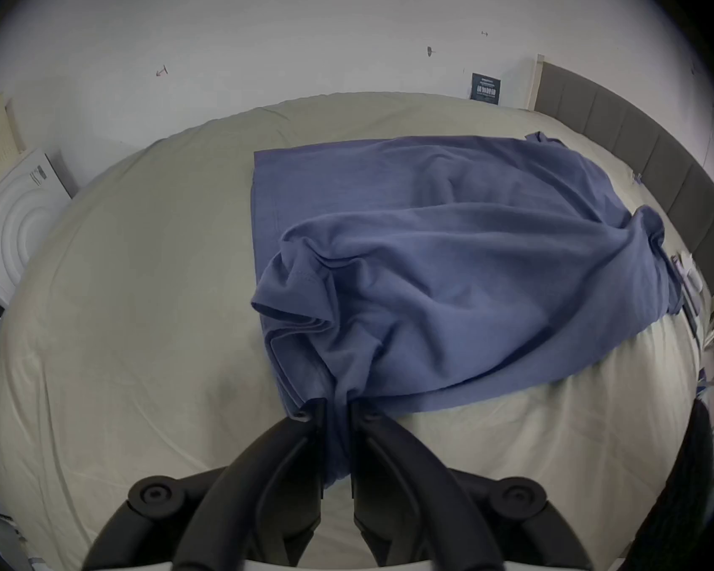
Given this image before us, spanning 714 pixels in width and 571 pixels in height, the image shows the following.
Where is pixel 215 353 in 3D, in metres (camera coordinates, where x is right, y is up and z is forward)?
(-0.087, -0.041, 0.127)

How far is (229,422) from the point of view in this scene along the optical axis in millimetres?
105

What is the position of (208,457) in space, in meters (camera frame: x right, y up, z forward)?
(-0.080, -0.095, 0.091)

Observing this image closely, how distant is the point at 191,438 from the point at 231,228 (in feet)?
0.56

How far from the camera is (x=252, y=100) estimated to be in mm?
634

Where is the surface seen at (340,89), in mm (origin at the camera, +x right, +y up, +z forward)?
(-46, 722, 686)

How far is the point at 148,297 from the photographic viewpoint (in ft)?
0.49

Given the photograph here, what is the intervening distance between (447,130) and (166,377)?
19.43 inches

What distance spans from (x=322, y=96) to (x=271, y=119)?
0.32 m

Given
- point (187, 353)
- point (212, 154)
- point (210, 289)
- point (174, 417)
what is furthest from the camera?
point (212, 154)

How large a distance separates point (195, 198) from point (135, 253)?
3.75 inches

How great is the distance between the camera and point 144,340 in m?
0.13

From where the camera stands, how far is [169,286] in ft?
0.51

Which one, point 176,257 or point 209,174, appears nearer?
point 176,257

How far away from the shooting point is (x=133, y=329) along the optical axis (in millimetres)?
132

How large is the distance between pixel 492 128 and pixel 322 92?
61.7 centimetres

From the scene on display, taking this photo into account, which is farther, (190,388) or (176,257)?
(176,257)

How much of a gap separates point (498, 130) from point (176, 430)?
0.66 meters

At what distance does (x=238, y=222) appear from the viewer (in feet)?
0.65

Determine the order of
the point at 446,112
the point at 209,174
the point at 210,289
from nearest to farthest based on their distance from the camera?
the point at 210,289, the point at 209,174, the point at 446,112

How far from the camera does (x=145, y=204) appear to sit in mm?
243

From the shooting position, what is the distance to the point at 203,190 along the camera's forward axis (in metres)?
0.24

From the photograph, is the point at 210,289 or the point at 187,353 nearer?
the point at 187,353
